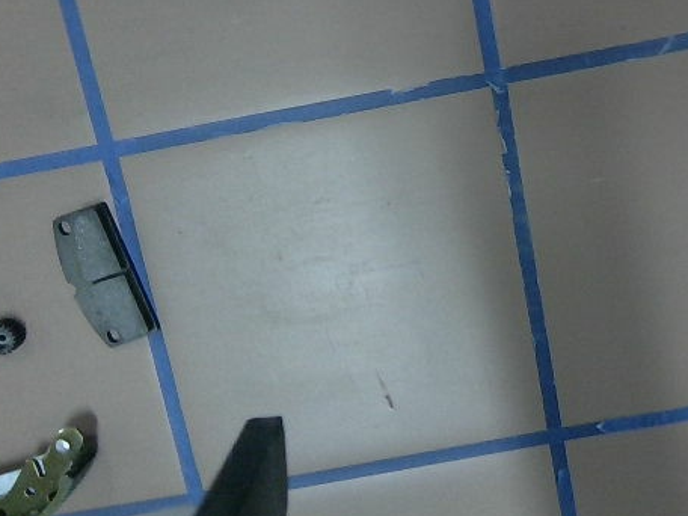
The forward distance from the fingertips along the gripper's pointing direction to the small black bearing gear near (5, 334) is 27.4cm.
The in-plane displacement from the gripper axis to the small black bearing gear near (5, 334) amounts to 29.0cm to the left and 7.3cm down.
